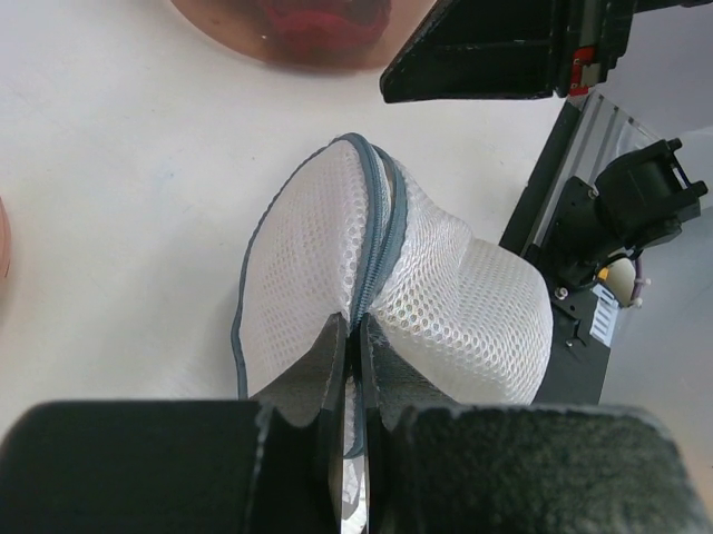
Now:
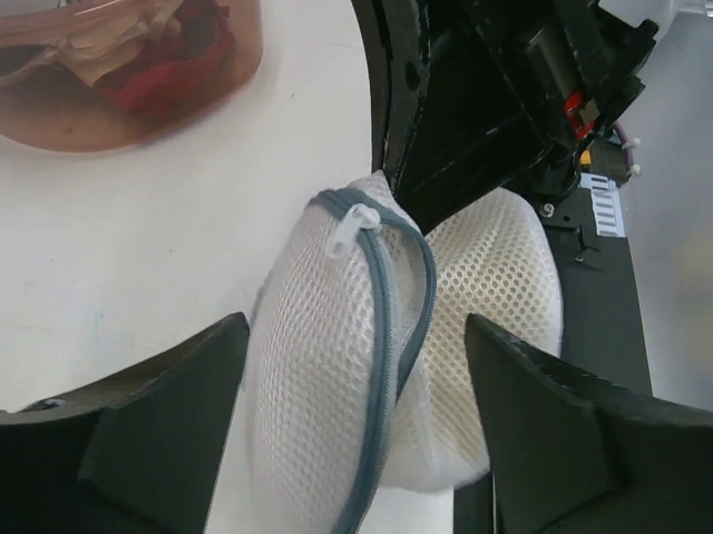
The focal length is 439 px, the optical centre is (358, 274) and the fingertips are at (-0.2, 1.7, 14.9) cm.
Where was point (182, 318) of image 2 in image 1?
[236, 213]
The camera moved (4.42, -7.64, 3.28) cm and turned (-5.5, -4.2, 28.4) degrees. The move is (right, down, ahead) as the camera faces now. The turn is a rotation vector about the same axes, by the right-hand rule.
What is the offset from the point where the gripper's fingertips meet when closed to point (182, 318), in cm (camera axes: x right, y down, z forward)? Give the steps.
In image 1: (236, 213)
Lens distortion: small
Corrected for the turn = (236, 213) rotated by (5.5, 4.2, -28.4) degrees = (243, 230)
Shift in y = 230 - 318 = -88 px
Pixels from centre = 230 - 274 = -44 px
Depth = (focal length × move down - pixels from centre × move ahead) / shift = (439 × (-7.64) - (-44) × 3.28) / (-88) = (-3353.96 - (-144.32)) / (-88) = -3209.64 / (-88) = 36.5 cm
Right of the camera ≈ -14.8 cm
Down from the camera ≈ 3.7 cm
Offset = (right, down, depth) - fingertips = (-14.8, 3.7, 36.5) - (-0.2, 1.7, 14.9) = (-14.6, 2.0, 21.6) cm
Between the fingers? no
